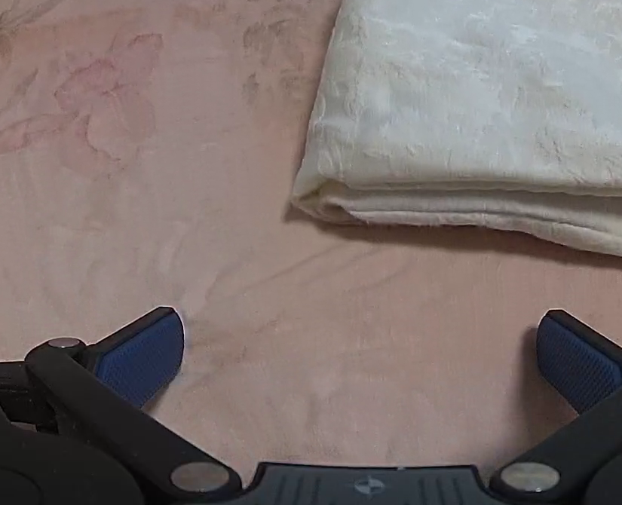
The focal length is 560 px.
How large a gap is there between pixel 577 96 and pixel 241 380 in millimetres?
151

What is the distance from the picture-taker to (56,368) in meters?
0.094

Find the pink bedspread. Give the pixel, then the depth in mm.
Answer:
(72,127), 267 mm

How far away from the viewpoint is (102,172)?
244mm

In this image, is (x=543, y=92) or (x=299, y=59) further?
(x=299, y=59)

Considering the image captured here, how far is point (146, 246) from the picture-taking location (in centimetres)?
21.3

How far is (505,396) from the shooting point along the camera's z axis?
6.24 inches

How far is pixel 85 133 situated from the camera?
26.4cm

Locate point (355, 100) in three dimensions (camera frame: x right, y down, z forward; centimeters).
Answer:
(1.6, -5.5, 20.1)

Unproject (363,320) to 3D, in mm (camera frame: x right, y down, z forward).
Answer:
(16, 22, 182)

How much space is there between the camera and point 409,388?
16.5cm

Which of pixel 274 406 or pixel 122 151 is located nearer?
pixel 274 406

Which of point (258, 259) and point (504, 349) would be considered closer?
point (504, 349)

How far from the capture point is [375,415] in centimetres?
16.1

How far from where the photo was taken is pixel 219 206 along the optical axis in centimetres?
22.2

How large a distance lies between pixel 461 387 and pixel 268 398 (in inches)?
2.27

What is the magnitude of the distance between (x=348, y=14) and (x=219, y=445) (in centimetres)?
17.6

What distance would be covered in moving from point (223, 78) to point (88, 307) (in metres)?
0.138
